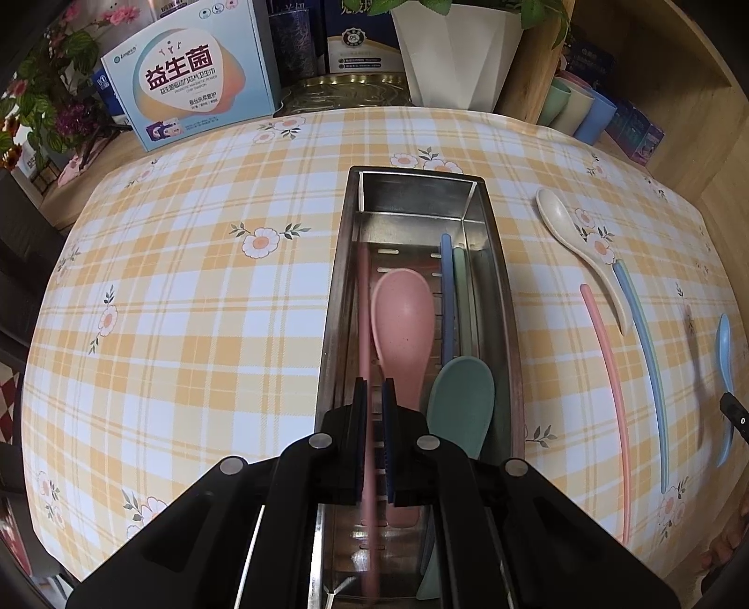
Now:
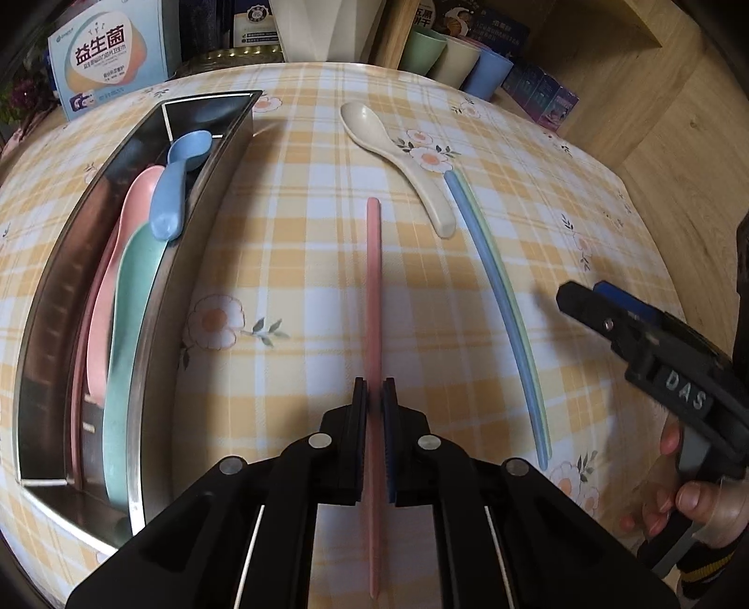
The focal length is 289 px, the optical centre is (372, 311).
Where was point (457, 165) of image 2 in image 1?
[616, 250]
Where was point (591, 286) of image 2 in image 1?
[694, 349]
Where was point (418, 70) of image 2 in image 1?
[546, 120]
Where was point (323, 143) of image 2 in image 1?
[528, 235]
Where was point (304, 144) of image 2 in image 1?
[515, 236]
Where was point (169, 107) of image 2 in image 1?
[366, 176]
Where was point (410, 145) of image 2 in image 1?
[584, 233]
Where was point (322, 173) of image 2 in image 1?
[543, 276]
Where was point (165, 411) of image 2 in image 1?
hidden
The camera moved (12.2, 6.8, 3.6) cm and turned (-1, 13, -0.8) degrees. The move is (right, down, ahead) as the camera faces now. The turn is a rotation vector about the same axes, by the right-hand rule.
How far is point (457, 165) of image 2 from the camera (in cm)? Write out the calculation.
Same point in image 1: (616, 250)
Lens distortion: too large to triangulate
Estimated depth ~ 22.8 cm
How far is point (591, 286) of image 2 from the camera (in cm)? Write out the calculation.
Same point in image 1: (694, 349)
Lens distortion: too large to triangulate
Estimated depth ~ 21.0 cm
